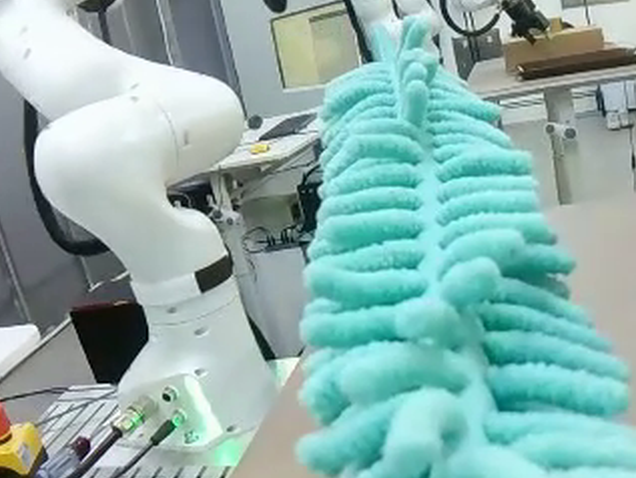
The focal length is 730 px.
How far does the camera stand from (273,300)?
2450 mm

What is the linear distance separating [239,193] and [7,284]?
2.474 m

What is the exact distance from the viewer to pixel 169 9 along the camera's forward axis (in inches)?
205.97

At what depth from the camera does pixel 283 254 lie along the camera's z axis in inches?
94.73

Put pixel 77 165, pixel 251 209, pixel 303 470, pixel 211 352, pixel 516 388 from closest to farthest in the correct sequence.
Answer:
pixel 516 388 → pixel 303 470 → pixel 77 165 → pixel 211 352 → pixel 251 209

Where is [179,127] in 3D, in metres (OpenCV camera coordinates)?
(-0.148, -0.116, 0.749)

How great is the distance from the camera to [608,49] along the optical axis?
2202 mm

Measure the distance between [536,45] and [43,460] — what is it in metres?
1.985

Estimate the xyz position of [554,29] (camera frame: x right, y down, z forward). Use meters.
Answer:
(0.799, -0.733, 2.326)

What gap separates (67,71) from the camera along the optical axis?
736 mm

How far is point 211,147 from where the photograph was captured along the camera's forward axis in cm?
79.1

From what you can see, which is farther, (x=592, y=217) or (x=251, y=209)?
(x=251, y=209)

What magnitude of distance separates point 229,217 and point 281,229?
25.9 centimetres

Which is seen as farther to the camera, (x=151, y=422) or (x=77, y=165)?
(x=151, y=422)

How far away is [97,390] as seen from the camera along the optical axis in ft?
3.392

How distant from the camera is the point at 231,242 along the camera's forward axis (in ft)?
7.728

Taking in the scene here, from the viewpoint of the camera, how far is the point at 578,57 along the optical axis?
2.119 metres

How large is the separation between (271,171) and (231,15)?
11.663ft

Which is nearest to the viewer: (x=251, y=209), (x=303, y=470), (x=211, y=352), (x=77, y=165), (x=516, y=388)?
(x=516, y=388)

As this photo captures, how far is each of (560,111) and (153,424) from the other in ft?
5.350

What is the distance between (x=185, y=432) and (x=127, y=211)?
10.10 inches

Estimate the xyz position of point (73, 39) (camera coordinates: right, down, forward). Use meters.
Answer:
(-0.275, -0.217, 0.749)

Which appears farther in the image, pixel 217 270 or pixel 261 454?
pixel 217 270
